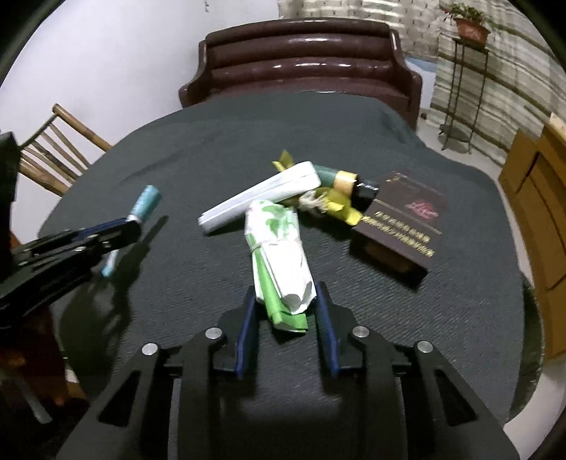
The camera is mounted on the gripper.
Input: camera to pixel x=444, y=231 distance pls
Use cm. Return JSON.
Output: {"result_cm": 13.8}
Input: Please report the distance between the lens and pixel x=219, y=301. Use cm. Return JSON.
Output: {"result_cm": 13.0}
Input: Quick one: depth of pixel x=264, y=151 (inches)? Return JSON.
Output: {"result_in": 9.1}
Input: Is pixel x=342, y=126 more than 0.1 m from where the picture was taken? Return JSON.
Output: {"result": true}
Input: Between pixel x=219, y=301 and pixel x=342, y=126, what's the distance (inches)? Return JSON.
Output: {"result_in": 11.9}
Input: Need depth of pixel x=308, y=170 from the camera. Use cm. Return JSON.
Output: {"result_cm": 14.8}
